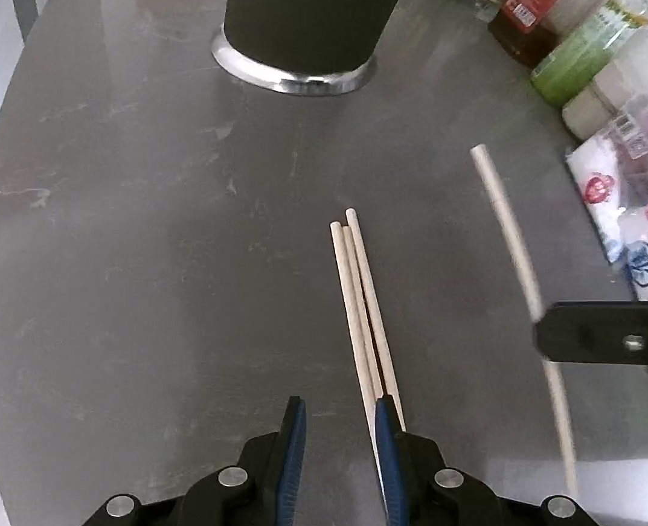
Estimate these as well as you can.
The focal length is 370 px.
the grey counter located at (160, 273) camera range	6 in
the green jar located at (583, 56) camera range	10 in
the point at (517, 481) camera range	6 in
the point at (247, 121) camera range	8 in
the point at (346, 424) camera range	6 in
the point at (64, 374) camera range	5 in
